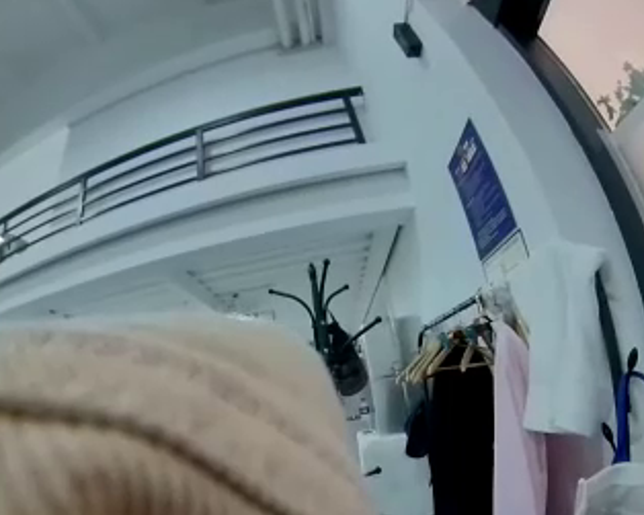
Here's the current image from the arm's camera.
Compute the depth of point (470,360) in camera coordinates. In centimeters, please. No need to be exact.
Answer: About 85 centimeters.
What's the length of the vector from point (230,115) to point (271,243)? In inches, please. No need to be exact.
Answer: I get 56 inches.
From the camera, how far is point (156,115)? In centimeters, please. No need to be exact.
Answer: It's roughly 301 centimeters from the lens.
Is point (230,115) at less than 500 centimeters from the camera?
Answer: Yes
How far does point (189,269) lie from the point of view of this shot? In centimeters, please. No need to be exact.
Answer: Somewhere near 281 centimeters.
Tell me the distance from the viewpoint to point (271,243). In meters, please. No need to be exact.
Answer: The camera is 2.15 meters from point (271,243).
